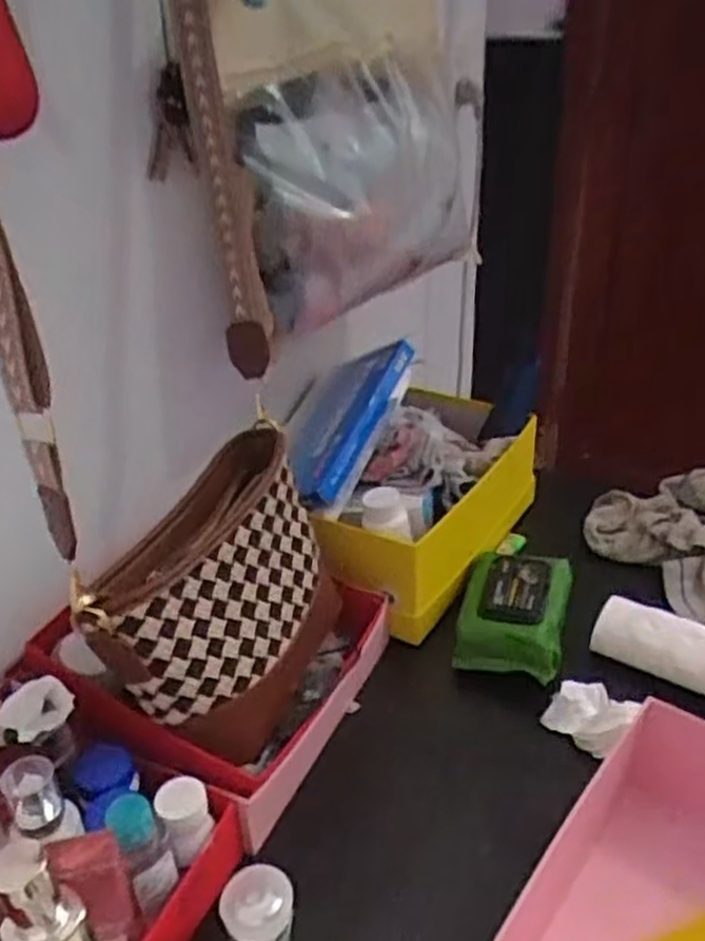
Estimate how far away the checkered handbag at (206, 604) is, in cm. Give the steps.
Endpoints: (80, 635), (286, 434)
Physical span ≈ 23.2 cm
Span in pixels = sqrt((286 - 80)^2 + (635 - 434)^2) = 288 px
Focal length ≈ 830 px
Depth = focal length * physical span / span in pixels = 830 * 23.2 / 288 = 66.9 cm
